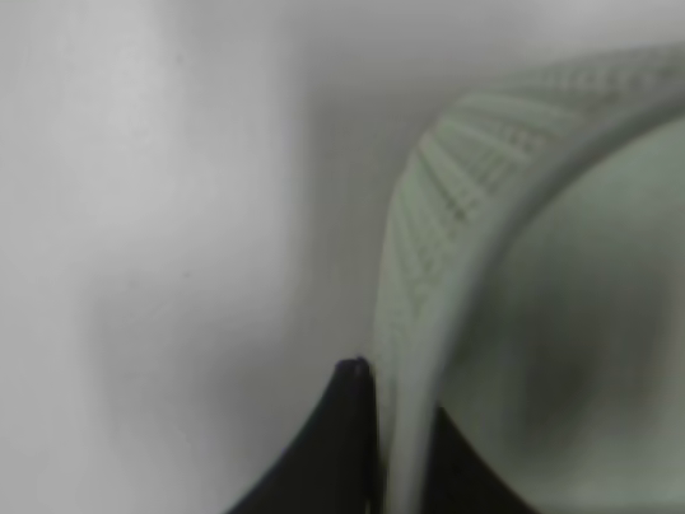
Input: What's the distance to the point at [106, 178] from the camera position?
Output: 14 cm.
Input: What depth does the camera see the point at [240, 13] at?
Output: 13 cm.
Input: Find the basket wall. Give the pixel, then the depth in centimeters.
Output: [408, 379], 11 cm
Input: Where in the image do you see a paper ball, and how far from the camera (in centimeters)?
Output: This image doesn't seem to have a paper ball in it.
